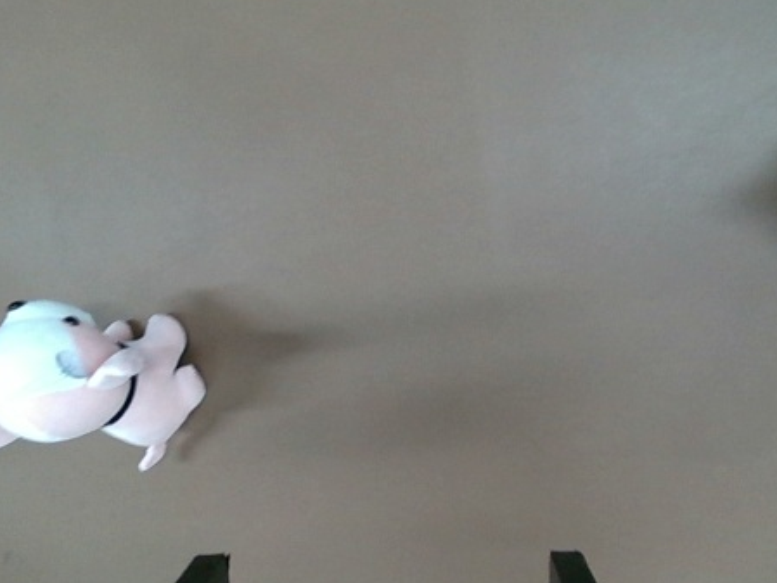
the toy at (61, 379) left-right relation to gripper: left
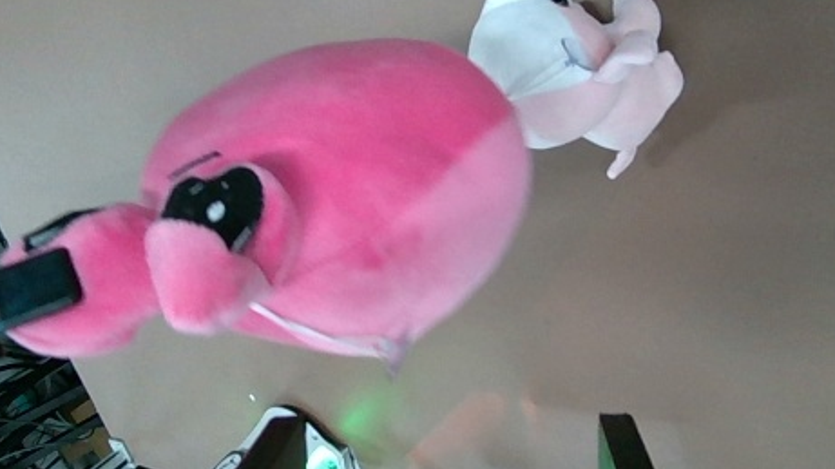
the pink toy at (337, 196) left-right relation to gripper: left
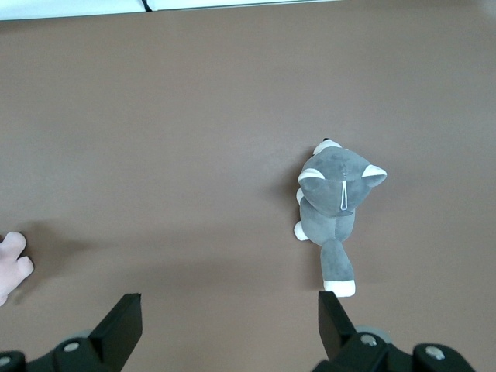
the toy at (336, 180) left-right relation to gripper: right
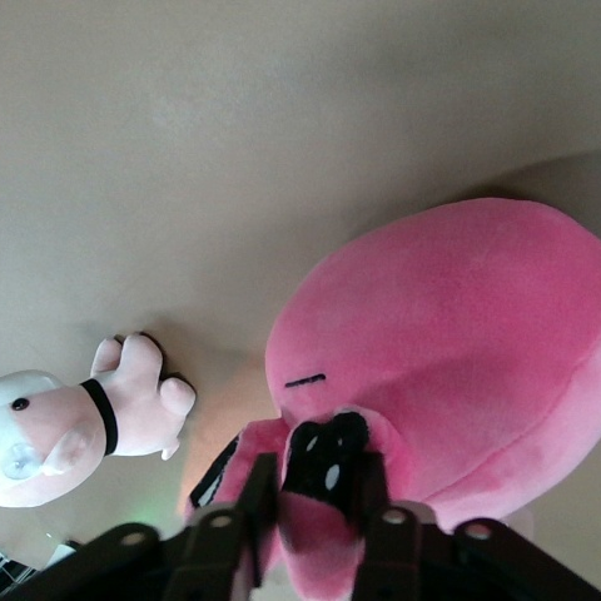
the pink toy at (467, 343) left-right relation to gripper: right
